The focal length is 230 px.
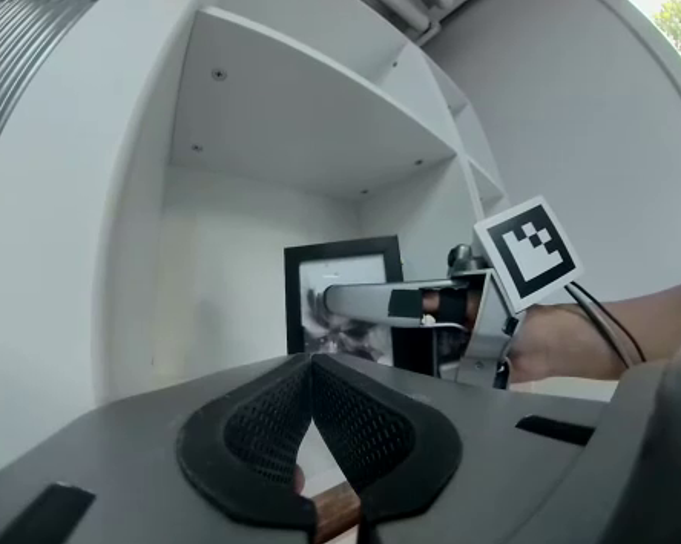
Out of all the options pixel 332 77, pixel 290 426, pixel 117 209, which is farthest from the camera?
pixel 332 77

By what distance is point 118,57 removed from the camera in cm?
4.6

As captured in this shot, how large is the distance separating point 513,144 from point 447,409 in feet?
3.581

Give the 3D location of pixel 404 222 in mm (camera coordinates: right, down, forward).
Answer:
(118, -88, 419)

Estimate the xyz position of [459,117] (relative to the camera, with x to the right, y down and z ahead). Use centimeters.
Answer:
(37.3, -44.7, 57.7)

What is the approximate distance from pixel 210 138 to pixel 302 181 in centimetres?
17.4

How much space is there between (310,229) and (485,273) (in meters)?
0.322

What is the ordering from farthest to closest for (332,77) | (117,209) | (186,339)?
(186,339) → (332,77) → (117,209)

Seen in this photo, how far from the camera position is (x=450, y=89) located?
50.2cm

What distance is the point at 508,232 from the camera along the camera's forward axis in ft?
0.460

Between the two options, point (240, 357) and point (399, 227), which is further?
point (399, 227)

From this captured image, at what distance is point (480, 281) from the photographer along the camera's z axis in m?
0.147

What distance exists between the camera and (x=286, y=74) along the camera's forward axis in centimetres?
16.3

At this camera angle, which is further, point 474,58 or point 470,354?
point 474,58

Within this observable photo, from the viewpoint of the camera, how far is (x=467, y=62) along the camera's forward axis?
797mm

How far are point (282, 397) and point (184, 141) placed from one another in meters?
0.310

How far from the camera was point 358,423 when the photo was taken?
3.16 inches

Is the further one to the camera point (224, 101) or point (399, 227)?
point (399, 227)

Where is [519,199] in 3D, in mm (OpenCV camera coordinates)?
(693, -251, 768)

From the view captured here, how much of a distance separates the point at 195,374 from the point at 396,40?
733mm

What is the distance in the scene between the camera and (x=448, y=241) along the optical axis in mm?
357

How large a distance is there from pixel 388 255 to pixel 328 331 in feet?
0.296

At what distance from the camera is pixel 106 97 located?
1.82 inches
